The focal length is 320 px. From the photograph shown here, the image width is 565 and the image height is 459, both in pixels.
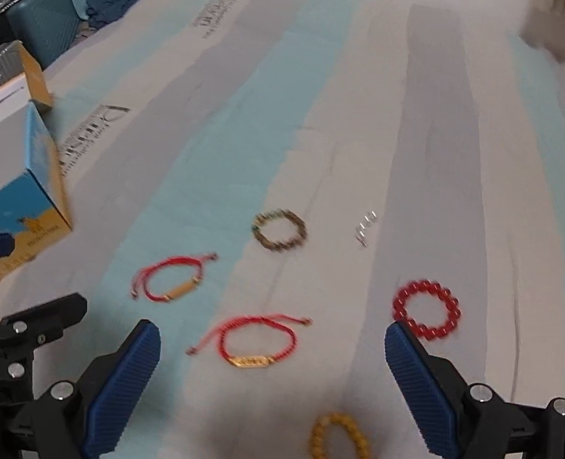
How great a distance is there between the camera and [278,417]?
252 millimetres

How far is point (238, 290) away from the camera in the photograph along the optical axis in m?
0.325

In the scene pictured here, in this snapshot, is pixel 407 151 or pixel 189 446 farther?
pixel 407 151

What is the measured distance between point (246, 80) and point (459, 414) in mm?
609

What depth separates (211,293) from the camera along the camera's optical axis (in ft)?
1.058

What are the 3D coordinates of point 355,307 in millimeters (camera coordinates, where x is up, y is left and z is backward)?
(-78, -73, -312)

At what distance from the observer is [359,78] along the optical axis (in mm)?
562

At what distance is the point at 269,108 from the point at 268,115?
0.070 ft

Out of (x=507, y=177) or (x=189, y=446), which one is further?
(x=507, y=177)

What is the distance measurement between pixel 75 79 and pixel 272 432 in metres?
0.864

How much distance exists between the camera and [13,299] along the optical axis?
30.7 cm

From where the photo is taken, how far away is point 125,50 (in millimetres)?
696

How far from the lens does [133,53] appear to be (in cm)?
68.0

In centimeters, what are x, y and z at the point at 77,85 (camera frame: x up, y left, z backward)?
(35.4, 49.4, -61.5)

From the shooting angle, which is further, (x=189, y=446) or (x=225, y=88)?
(x=225, y=88)

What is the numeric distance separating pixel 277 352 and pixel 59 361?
245 millimetres

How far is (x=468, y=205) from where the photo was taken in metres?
0.391

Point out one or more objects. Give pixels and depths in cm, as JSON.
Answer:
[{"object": "gold tube", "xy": [181, 289], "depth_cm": 32.0}, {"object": "box", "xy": [3, 191], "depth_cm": 26.3}]
